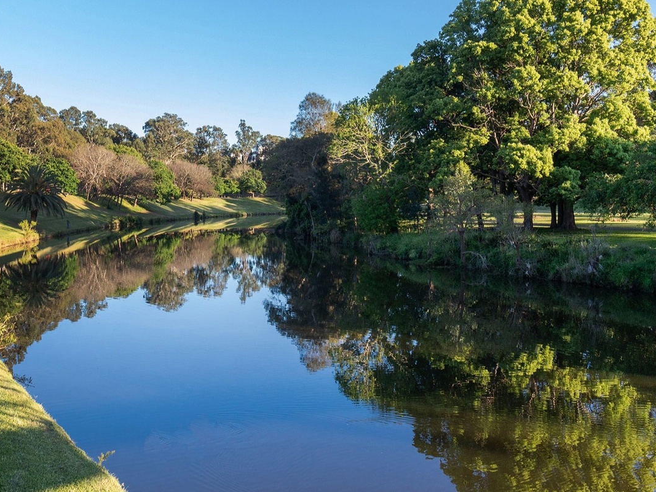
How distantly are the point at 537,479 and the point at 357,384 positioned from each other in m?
5.38

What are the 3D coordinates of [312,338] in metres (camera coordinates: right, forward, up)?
(-0.52, 18.60, -2.88)

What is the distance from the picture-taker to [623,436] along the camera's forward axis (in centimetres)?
1074

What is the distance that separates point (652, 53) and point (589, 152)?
608cm

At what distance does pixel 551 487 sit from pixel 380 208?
109 ft

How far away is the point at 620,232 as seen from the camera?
34.4m

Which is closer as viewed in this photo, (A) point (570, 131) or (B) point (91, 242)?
(A) point (570, 131)

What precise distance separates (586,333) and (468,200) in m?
12.6

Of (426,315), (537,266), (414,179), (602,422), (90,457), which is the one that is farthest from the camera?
(414,179)

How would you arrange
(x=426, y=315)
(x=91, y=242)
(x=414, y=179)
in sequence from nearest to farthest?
(x=426, y=315) < (x=414, y=179) < (x=91, y=242)

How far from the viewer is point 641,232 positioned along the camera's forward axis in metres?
34.3

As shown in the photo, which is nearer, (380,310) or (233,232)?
(380,310)

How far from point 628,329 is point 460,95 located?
69.4ft

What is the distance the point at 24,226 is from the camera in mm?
43884

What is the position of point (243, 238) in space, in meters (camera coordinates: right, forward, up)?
(-8.22, 57.57, 0.69)

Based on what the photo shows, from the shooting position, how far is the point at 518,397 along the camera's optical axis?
1284 centimetres

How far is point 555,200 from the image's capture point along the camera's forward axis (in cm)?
3564

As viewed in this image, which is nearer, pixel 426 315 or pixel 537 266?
pixel 426 315

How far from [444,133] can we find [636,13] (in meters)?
11.4

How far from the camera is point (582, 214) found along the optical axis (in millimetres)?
54807

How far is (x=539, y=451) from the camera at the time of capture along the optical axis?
33.0 ft

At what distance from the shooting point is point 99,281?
28055mm

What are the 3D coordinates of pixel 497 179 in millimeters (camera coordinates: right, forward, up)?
(10224, 37375, 4028)
